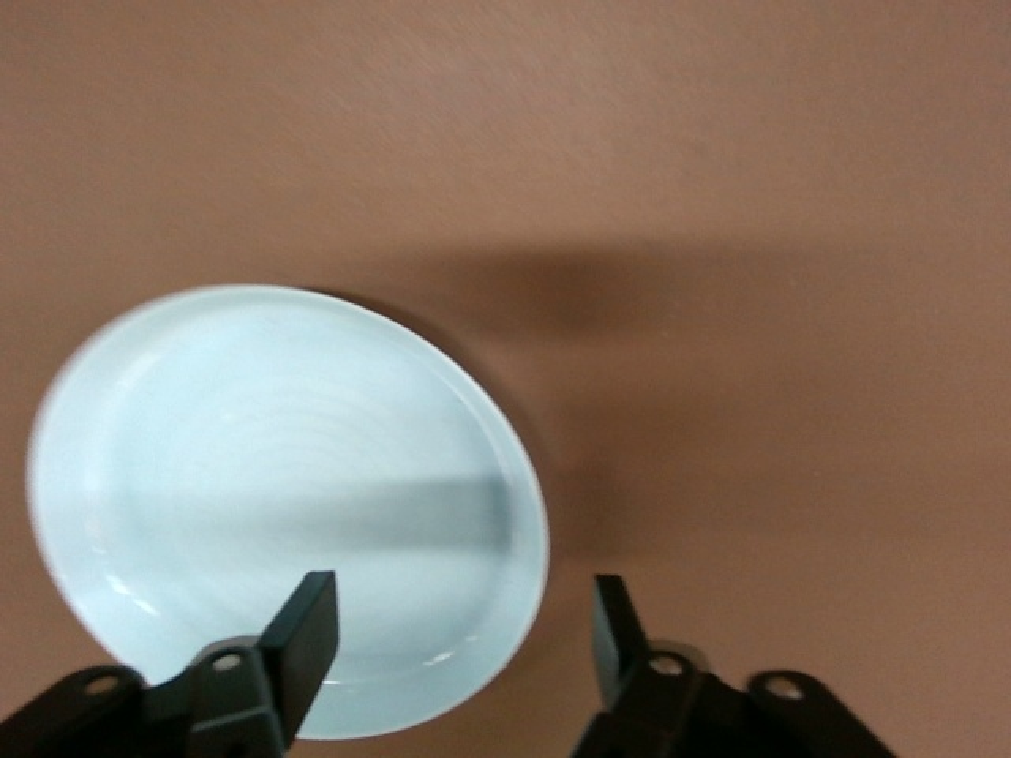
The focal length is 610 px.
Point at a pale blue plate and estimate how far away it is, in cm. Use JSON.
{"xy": [270, 490], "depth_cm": 23.3}
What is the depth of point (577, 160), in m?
0.19
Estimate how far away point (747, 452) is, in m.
0.22
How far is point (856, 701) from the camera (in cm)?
24.8
